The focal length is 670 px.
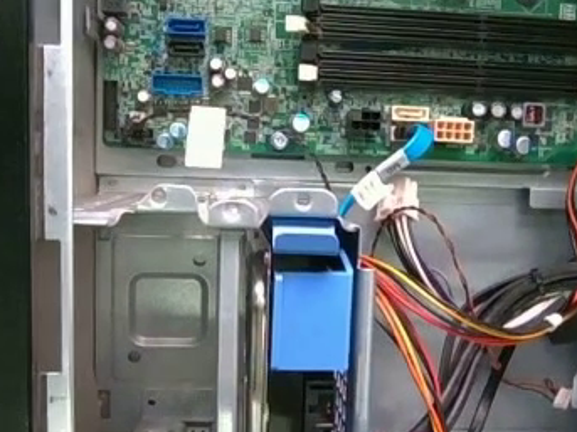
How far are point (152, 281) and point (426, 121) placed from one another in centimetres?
15.1

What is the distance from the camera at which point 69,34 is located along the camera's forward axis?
155 millimetres

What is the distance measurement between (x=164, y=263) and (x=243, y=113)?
82mm

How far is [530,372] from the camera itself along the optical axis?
1.135 ft

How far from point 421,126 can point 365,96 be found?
4.8 cm

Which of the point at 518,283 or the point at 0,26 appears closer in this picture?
the point at 0,26

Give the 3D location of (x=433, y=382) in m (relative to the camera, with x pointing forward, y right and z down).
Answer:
(0.269, 0.059, 0.068)

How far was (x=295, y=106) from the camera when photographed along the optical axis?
12.16 inches

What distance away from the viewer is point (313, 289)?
0.567 ft

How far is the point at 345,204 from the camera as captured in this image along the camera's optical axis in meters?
0.265

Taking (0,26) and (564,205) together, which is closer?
(0,26)

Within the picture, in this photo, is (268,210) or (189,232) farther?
(189,232)

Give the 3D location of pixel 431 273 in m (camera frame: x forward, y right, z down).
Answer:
(0.303, 0.065, 0.026)

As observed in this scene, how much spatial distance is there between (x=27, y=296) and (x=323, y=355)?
0.075m

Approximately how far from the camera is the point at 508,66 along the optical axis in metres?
0.311

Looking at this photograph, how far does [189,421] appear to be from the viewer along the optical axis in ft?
1.074

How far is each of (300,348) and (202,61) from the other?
17.2 cm

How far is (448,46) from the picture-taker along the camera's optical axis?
1.015ft

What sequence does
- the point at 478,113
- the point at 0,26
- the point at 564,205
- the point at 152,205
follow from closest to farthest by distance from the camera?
the point at 0,26
the point at 152,205
the point at 478,113
the point at 564,205

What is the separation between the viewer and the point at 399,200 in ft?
1.036

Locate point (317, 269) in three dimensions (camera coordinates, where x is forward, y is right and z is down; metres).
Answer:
(0.174, 0.007, 0.014)

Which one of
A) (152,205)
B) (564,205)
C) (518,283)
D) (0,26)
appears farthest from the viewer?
(564,205)

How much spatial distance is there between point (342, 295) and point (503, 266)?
18.9 cm
